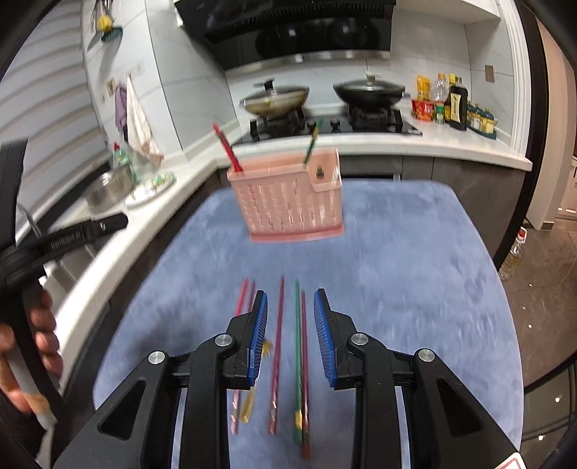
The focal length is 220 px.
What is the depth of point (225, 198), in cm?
60.8
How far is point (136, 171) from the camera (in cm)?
85.6
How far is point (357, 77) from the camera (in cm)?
91.3
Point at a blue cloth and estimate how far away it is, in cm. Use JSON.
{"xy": [397, 260], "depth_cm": 34.1}
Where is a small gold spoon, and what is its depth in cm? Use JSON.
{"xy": [249, 400], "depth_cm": 22.1}
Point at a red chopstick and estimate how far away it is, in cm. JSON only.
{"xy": [227, 148], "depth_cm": 37.1}
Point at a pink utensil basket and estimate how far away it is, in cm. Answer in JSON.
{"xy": [289, 202], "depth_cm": 37.0}
